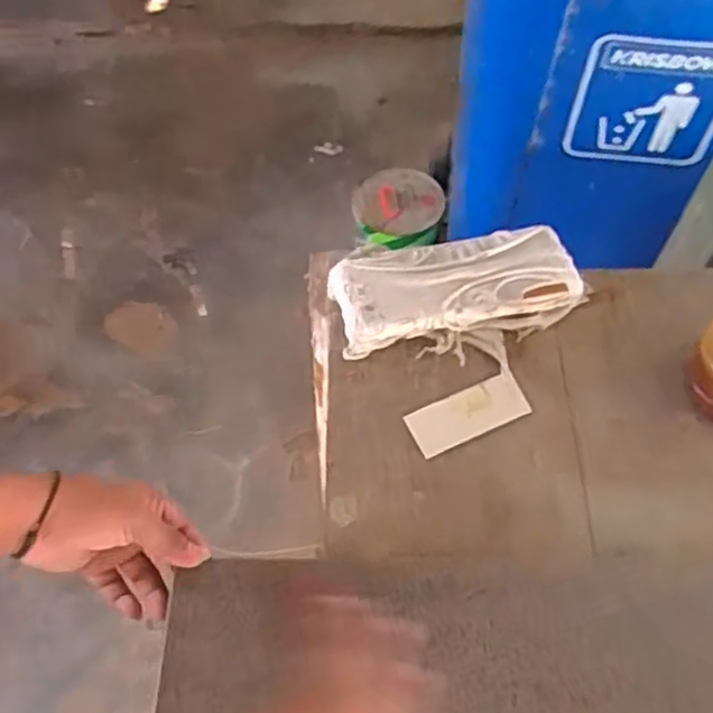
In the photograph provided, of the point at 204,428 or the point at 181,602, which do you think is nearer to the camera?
the point at 181,602

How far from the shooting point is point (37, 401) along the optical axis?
1541 millimetres

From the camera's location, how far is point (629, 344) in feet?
2.113

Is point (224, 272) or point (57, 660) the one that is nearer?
point (57, 660)

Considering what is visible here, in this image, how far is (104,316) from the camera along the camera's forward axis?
5.399 feet

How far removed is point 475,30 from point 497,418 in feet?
2.660

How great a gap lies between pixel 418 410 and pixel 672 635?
0.239 m

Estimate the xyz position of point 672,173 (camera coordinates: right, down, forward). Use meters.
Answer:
(0.478, -0.278, 1.141)

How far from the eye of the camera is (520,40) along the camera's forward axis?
41.98 inches

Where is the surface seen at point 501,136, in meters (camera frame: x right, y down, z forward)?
(0.241, -0.366, 1.250)

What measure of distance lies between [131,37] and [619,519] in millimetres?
2119

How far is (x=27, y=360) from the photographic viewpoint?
1609 millimetres

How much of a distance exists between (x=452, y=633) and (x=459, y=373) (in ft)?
0.681

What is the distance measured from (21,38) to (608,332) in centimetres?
209.4

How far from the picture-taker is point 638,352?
63.9 cm

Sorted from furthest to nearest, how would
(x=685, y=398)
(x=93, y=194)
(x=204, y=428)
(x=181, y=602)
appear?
1. (x=93, y=194)
2. (x=204, y=428)
3. (x=685, y=398)
4. (x=181, y=602)

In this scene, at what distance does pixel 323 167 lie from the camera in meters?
1.926

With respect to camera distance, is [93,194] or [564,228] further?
[93,194]

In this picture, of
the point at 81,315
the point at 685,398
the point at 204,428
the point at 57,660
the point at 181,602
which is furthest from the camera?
the point at 81,315

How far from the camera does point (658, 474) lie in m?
0.579

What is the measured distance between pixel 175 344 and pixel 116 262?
11.17 inches

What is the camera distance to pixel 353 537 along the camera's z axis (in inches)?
21.54

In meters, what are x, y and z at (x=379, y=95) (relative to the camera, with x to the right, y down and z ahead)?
(0.062, -0.707, 2.043)
